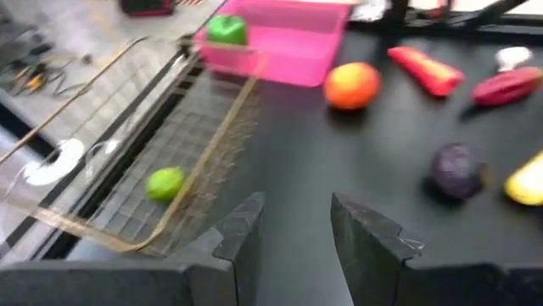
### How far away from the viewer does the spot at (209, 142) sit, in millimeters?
The estimated depth of the spot at (209, 142) from the camera is 443 mm.

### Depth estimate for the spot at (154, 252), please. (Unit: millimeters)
The depth of the spot at (154, 252) is 344 mm.

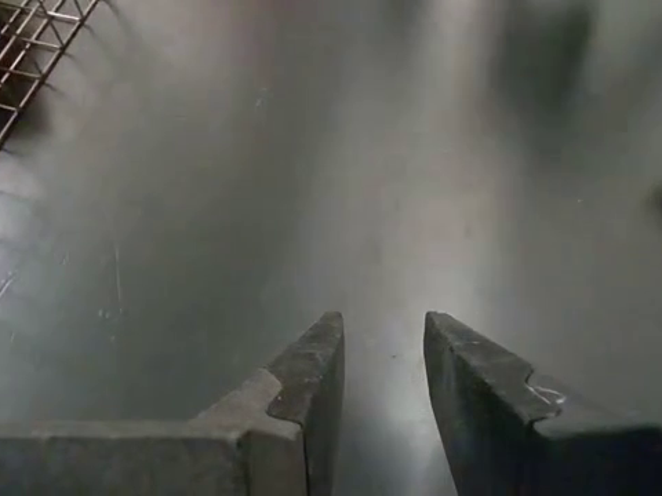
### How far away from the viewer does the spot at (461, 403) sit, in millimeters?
The estimated depth of the spot at (461, 403) from the camera is 79 mm.

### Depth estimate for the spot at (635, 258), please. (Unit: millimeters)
The depth of the spot at (635, 258) is 242 mm.

